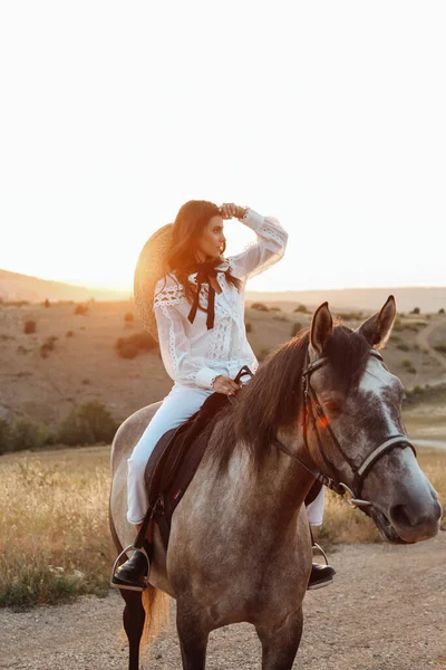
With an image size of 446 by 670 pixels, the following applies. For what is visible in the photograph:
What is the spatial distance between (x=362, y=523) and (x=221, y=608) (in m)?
7.59

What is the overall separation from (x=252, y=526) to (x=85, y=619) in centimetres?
403

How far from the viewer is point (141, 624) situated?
5.53 metres

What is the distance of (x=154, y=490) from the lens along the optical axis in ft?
14.3

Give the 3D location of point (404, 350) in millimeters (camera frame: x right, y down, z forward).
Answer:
(14391, 1196, 60062)

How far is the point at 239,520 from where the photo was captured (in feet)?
12.2

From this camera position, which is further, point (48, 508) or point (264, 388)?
point (48, 508)

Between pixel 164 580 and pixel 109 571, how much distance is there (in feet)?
12.9

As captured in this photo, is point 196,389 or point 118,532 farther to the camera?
point 118,532

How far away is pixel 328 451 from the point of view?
307 cm

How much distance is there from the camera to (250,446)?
368 cm

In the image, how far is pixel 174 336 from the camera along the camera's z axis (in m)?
4.48

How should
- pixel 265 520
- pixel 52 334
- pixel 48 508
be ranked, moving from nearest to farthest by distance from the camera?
pixel 265 520 < pixel 48 508 < pixel 52 334

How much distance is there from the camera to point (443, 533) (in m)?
11.1

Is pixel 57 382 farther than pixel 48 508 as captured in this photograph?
Yes

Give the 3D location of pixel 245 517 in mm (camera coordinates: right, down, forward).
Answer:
(112, 894, 3707)

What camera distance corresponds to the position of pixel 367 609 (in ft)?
24.4

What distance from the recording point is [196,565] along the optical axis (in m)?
3.81

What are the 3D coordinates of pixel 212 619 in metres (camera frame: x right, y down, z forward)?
(-0.05, 1.43, 3.81)

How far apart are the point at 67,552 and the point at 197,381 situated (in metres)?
4.87

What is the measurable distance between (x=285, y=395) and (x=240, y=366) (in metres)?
1.16

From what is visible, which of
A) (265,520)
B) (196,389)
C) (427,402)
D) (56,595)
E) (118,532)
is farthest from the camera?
(427,402)

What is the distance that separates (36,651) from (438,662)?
10.6ft
